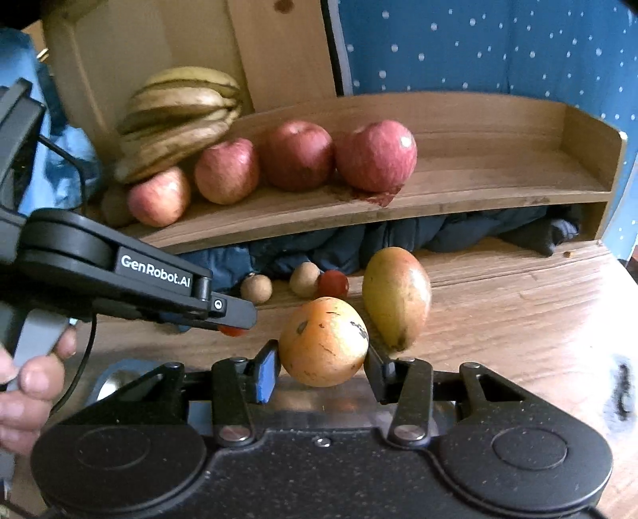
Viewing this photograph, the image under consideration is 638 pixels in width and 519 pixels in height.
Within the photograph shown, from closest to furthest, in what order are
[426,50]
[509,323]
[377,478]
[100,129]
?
[377,478] < [509,323] < [426,50] < [100,129]

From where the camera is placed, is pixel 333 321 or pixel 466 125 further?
pixel 466 125

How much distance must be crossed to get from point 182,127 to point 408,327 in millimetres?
251

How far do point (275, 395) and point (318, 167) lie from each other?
0.185 m

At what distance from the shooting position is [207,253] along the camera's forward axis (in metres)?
0.254

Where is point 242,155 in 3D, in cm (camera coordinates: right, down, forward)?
(-7.1, -10.6, 24.2)

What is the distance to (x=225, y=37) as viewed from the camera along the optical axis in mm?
219

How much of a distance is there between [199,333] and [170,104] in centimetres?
21.0

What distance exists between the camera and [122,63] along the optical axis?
0.219 metres

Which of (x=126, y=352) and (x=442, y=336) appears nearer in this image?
(x=442, y=336)

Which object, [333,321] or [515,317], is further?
[515,317]

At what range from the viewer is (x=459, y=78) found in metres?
0.247

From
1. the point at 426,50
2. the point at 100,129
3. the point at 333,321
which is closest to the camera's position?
the point at 333,321

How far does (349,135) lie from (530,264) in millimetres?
213

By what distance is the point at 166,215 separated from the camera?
252mm

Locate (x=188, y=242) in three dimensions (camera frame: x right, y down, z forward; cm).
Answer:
(-12.0, -3.0, 24.6)

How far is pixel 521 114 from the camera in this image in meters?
0.254

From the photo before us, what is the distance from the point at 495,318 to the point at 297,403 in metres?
0.168

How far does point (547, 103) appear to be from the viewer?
238mm

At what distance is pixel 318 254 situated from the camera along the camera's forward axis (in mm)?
268

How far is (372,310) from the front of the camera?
0.693 feet

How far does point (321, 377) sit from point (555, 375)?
18.2cm

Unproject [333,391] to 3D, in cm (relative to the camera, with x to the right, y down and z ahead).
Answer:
(0.7, 7.7, 18.7)
